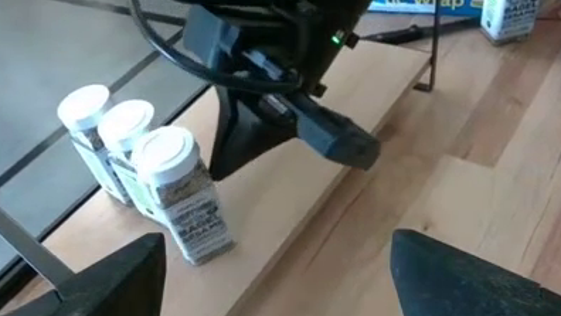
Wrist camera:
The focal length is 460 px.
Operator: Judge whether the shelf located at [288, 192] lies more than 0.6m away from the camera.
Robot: Nope.
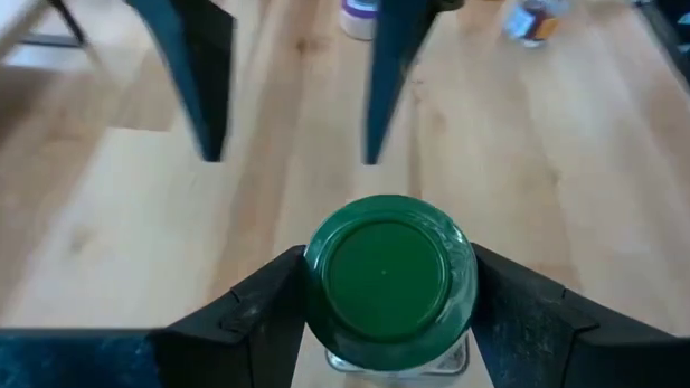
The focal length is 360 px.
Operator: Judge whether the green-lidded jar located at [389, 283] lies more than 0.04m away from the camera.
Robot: Yep.
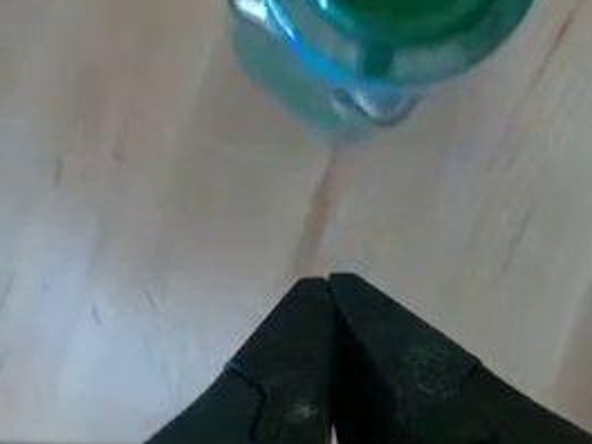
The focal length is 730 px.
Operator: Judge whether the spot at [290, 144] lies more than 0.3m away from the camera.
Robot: Nope.
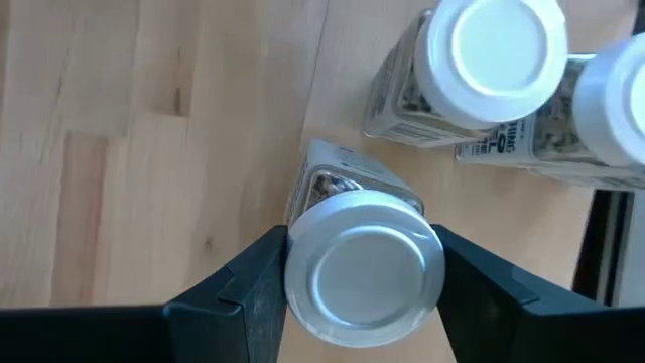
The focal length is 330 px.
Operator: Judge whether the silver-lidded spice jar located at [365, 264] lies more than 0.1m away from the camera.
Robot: Nope.
